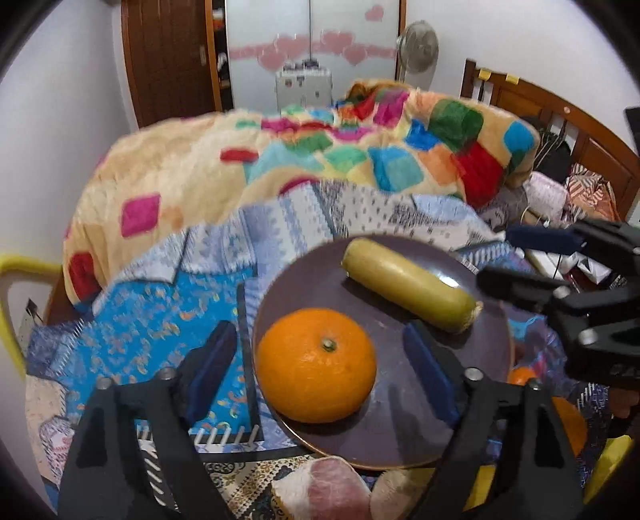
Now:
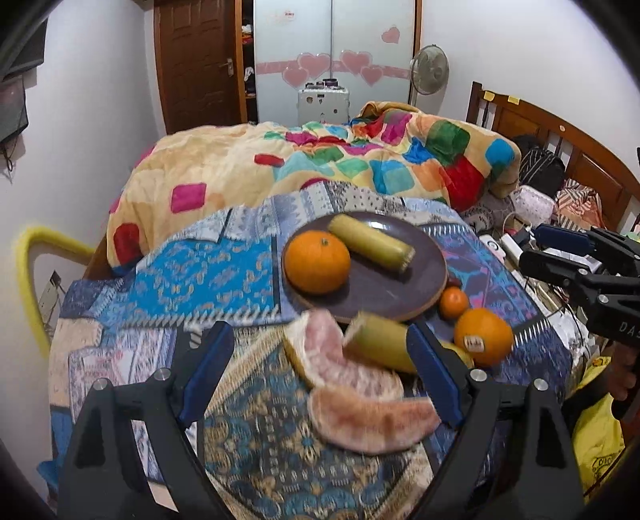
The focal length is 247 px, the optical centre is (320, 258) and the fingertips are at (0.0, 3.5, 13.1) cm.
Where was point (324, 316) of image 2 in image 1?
[336, 467]
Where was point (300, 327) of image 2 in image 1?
[298, 484]
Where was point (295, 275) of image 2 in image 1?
[281, 403]
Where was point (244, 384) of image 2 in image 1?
out of view
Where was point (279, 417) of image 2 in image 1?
out of view
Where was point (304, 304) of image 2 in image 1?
[298, 439]
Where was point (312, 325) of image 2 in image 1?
[319, 485]
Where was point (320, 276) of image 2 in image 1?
[324, 402]
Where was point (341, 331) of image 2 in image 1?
[367, 485]
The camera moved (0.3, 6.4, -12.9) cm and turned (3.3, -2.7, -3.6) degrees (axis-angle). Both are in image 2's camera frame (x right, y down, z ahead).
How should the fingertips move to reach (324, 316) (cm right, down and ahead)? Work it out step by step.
Match in image 1: (336, 467)
Lens distortion: too large to triangulate
Depth ≈ 21.4 cm
Right of the camera = (x - centre x) * depth / focal length = (324 - 320) * 21.4 / 247 = 0.3 cm
Down from the camera = (y - centre y) * depth / focal length = (316 - 258) * 21.4 / 247 = 5.0 cm
Offset = (right, down, depth) - fingertips = (0.3, 5.0, 21.4) - (0.0, 3.5, 13.1) = (0.3, 1.5, 8.3) cm
Would the fingertips close on that exact spot? no
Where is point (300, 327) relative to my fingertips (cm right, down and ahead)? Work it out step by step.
Match in image 1: (298, 484)
Lens distortion: too large to triangulate
Depth ≈ 20.8 cm
Right of the camera ≈ -1.8 cm
Down from the camera ≈ 6.0 cm
Offset = (right, down, depth) - fingertips = (-1.8, 6.0, 20.8) - (0.0, 3.5, 13.1) = (-1.8, 2.5, 7.7) cm
Would the fingertips close on that exact spot? no
